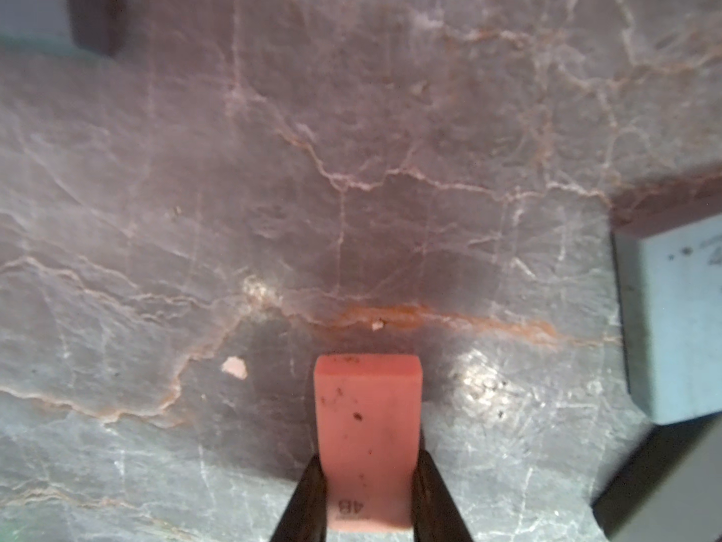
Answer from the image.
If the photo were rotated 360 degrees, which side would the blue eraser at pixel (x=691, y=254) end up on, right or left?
right
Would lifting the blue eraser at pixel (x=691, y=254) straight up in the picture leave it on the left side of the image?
no
